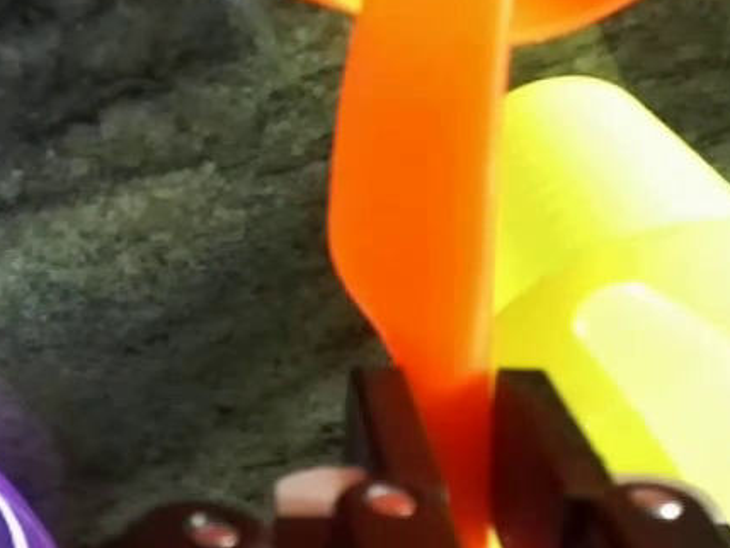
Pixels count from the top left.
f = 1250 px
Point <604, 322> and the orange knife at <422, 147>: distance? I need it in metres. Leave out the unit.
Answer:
0.042
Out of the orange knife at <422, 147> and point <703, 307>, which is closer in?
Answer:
orange knife at <422, 147>
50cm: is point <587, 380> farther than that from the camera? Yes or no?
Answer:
No
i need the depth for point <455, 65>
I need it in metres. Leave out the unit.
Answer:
0.162
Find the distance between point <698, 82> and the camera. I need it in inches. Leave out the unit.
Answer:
13.2
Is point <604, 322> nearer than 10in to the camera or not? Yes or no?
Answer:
Yes
